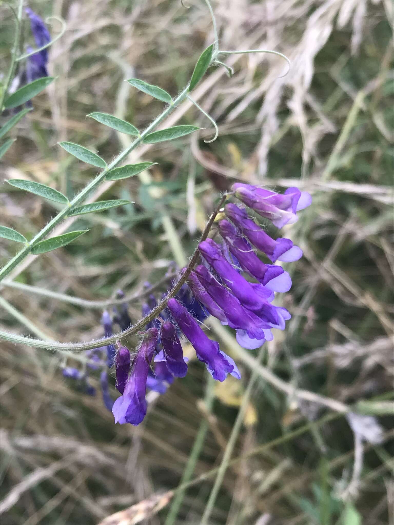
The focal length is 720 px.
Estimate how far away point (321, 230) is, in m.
0.209
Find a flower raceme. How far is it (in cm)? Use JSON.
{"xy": [206, 301], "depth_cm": 11.8}
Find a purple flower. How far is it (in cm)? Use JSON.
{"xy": [136, 384], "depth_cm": 11.3}
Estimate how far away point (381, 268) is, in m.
0.203
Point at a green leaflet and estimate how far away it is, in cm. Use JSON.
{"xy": [97, 207], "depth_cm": 11.7}
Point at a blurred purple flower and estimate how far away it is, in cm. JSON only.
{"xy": [39, 33], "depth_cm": 16.3}
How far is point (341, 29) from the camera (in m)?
0.222
